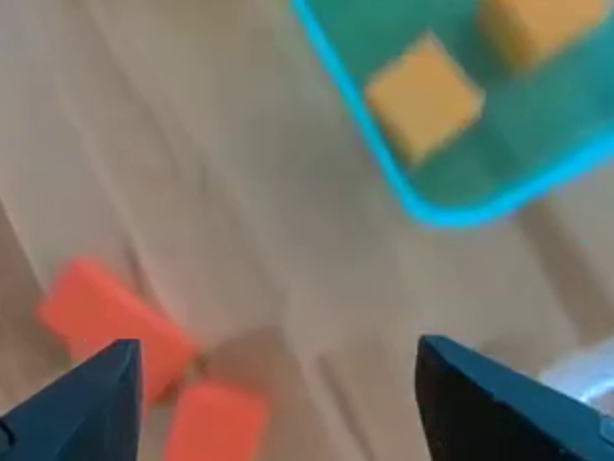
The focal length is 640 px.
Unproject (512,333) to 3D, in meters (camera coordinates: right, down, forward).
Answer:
(0.075, 0.039, 0.248)

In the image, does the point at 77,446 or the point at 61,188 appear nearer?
the point at 77,446

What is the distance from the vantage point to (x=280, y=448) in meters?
0.249

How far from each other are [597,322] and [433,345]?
0.167m

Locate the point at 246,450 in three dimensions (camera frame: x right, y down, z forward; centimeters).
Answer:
(-2.1, 7.7, 21.9)

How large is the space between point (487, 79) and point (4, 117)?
7.80 inches

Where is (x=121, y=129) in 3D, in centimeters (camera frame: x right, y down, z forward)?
(-7.8, -4.2, 26.1)

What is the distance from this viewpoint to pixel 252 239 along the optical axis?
25.5 centimetres

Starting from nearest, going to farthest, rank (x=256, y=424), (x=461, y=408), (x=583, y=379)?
1. (x=461, y=408)
2. (x=256, y=424)
3. (x=583, y=379)

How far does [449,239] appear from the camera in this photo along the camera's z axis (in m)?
0.252

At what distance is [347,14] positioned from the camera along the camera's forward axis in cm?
26.1

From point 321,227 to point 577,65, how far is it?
11.2 cm

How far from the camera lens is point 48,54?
0.265 m

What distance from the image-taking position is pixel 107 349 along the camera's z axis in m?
0.096

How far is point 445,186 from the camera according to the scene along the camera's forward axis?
9.96 inches

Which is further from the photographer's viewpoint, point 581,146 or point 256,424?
point 581,146

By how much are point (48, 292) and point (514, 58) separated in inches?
8.05

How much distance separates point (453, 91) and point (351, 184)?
0.176ft

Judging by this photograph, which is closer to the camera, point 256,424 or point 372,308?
point 256,424

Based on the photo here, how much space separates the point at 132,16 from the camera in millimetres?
265

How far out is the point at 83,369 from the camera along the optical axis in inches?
3.45

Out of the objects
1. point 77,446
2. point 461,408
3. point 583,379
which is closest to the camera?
point 77,446

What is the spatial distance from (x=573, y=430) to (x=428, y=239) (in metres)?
0.180
